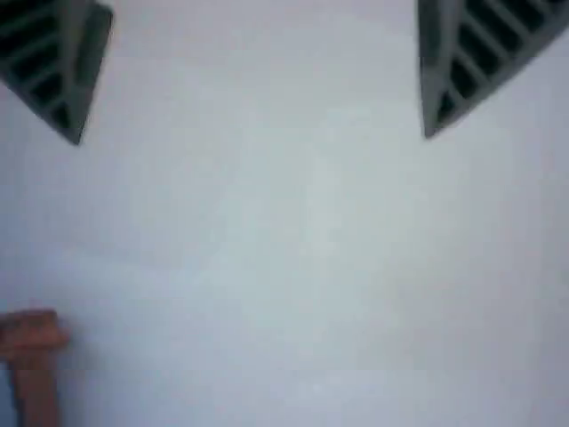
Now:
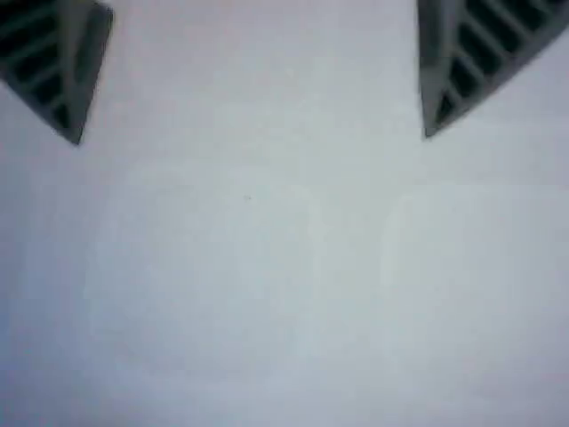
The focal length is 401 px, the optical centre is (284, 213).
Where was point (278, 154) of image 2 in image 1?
[306, 206]
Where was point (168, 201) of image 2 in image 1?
[194, 245]
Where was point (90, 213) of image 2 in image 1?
[115, 250]
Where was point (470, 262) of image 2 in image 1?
[500, 339]
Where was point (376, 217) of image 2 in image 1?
[400, 279]
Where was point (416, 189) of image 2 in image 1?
[441, 252]
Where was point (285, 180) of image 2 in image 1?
[311, 232]
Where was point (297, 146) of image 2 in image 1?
[325, 200]
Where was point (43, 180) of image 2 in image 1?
[77, 213]
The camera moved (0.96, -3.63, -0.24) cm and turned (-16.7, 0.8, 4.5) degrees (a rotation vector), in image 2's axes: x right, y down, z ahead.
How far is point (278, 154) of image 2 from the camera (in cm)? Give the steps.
Same point in image 1: (306, 206)
Lens distortion: small
Corrected for the turn = (306, 206) rotated by (16.7, -0.8, -4.5) degrees = (296, 84)
Disparity in y = 84 − 154 = -70 px
Pixels from centre = 84 − 213 = -129 px
Depth = (focal length × move down − pixels from centre × move ahead) / disparity = (401 × (-3.63) − (-129) × (-0.24)) / (-70) = (-1455.63 − 30.96) / (-70) = -1486.59 / (-70) = 21.2 cm
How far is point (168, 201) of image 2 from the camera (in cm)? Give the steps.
Same point in image 1: (194, 245)
Lens distortion: small
Corrected for the turn = (194, 245) rotated by (16.7, -0.8, -4.5) degrees = (185, 134)
Disparity in y = 134 − 201 = -67 px
Pixels from centre = 134 − 213 = -79 px
Depth = (focal length × move down − pixels from centre × move ahead) / disparity = (401 × (-3.63) − (-79) × (-0.24)) / (-67) = (-1455.63 − 18.96) / (-67) = -1474.59 / (-67) = 22.0 cm
